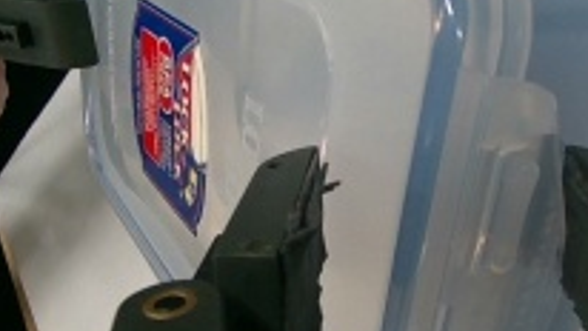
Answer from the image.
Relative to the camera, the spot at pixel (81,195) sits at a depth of 15.3in.
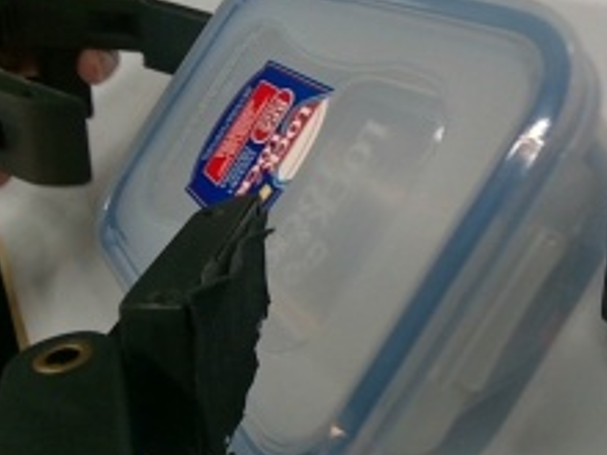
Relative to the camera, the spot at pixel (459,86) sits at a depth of 3.9in.
